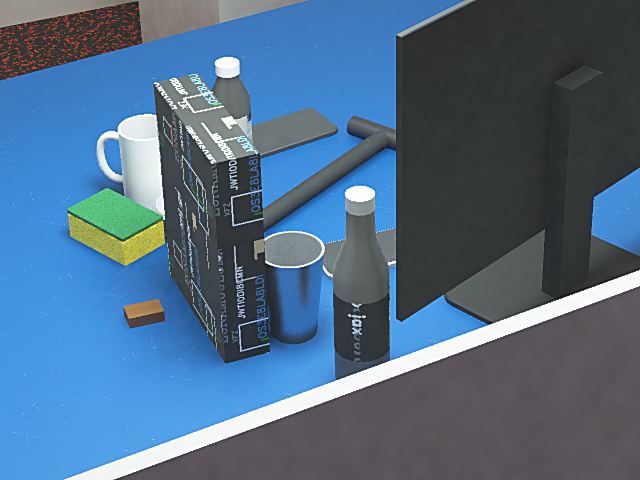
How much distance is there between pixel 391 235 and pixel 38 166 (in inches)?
19.62

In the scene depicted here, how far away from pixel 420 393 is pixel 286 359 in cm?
41.7

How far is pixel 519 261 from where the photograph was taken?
2061mm

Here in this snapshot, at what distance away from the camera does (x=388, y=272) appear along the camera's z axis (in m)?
1.817

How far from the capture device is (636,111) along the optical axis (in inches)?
79.42

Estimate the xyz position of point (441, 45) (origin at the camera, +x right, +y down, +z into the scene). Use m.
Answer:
(0.118, -0.189, 1.692)

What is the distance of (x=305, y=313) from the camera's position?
1927mm

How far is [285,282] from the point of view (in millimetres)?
1894

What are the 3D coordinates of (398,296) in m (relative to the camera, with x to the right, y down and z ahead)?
(0.081, 0.059, 1.807)

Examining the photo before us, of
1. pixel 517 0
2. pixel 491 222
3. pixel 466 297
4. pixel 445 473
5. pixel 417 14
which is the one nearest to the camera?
pixel 445 473

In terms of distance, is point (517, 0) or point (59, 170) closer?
point (517, 0)

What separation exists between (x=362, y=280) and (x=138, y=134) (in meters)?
0.512

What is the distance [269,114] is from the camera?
2.399 meters

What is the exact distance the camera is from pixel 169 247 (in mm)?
2044

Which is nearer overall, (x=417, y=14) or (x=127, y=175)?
(x=127, y=175)

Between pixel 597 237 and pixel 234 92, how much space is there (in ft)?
1.579

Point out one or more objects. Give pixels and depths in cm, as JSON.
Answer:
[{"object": "mug", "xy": [136, 159], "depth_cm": 214.7}, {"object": "cup", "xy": [293, 284], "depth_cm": 189.6}]

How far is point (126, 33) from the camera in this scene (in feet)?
15.254
